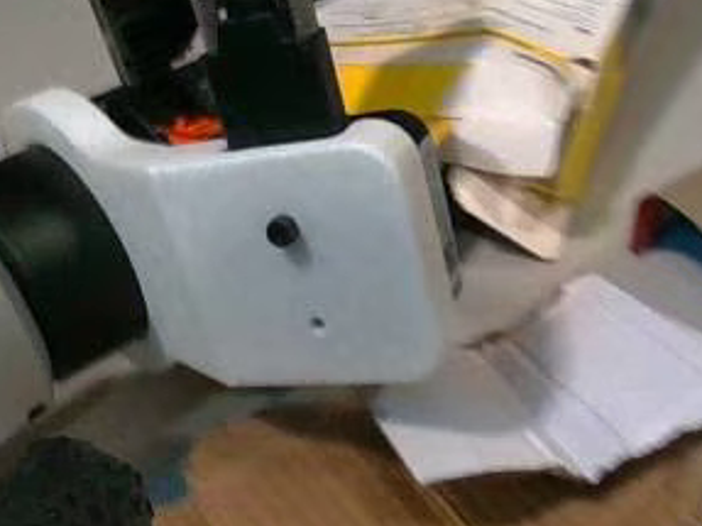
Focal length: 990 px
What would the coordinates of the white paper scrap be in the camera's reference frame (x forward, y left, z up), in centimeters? (19.4, -3.9, 0.6)
